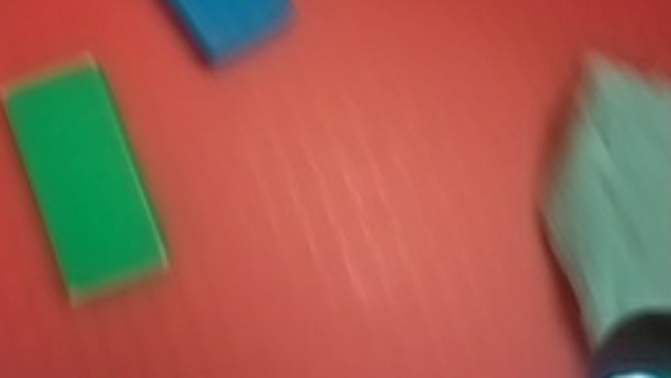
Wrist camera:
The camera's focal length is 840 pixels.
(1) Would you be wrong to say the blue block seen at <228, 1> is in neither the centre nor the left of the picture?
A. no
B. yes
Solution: B. yes
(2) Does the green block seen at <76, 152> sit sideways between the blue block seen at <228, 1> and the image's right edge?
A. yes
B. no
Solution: B. no
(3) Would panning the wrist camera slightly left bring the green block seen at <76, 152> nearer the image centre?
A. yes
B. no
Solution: A. yes
